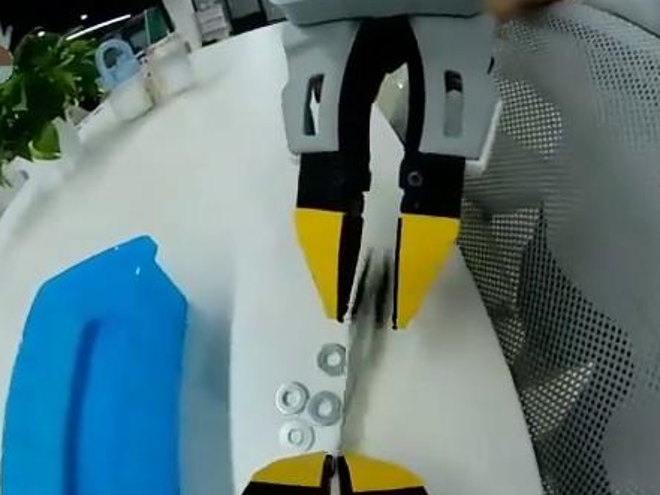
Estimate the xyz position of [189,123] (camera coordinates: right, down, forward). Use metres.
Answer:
(-0.206, -0.191, 0.411)

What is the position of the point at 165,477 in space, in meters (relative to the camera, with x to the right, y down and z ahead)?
(-0.079, 0.103, 0.103)

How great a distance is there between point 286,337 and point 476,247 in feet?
0.486

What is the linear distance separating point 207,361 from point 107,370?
0.082 metres

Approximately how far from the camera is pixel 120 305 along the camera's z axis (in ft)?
0.594

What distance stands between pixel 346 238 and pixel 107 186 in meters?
0.402

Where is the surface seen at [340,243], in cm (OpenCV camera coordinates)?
(0.4, -0.2, 12.2)

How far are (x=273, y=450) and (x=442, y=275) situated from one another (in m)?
0.124

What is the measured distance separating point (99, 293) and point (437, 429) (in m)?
0.218

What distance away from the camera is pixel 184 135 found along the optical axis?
38.0cm

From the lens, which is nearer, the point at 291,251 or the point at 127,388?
the point at 127,388

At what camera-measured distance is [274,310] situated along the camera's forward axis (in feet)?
0.554

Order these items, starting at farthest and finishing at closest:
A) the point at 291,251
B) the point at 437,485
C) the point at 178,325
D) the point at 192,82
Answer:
the point at 192,82 > the point at 291,251 > the point at 178,325 > the point at 437,485

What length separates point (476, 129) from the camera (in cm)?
9.8

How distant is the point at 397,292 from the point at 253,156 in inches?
8.83

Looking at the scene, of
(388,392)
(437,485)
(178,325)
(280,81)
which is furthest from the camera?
(280,81)

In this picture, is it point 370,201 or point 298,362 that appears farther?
point 370,201

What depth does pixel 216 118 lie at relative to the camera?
390 mm

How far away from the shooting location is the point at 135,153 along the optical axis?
400mm

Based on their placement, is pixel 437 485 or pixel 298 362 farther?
pixel 298 362

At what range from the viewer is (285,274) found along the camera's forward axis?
18.4cm

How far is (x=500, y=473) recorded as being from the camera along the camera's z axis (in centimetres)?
9.3

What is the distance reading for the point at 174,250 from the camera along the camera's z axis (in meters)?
0.222
